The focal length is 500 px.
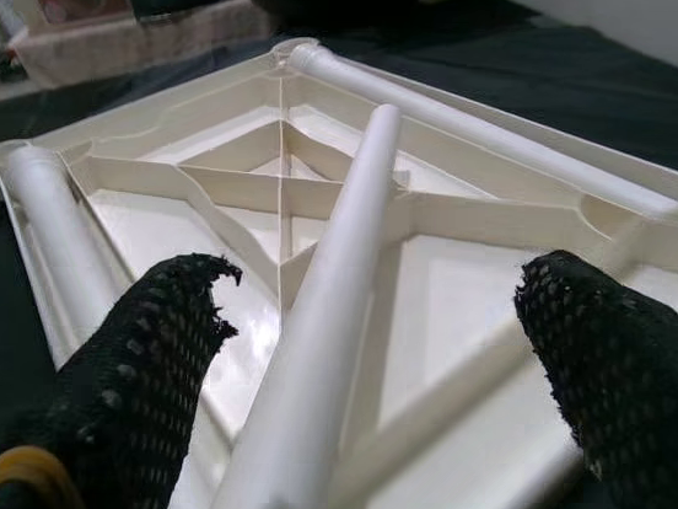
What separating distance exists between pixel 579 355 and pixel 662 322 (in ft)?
0.047

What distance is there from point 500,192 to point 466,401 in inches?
6.31

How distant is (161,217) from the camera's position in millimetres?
342

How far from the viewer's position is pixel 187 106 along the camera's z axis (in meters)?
0.470

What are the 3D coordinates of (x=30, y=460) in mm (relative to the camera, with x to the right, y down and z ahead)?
(-32, 21, 51)

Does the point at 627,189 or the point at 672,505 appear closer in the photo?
the point at 672,505

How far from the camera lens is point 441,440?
0.616ft

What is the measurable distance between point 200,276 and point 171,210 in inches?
10.86

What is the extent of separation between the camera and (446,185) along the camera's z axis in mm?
338

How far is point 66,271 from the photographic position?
289 mm

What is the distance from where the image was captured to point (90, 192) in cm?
38.8

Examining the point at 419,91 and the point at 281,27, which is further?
the point at 281,27

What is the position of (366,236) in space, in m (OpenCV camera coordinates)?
(0.012, -0.008, 0.222)

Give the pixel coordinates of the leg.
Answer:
[326, 322]

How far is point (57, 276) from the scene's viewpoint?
0.288 meters

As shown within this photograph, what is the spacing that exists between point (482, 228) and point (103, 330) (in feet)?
0.791

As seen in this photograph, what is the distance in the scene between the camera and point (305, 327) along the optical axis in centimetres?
17.7

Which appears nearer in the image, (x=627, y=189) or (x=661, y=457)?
(x=661, y=457)
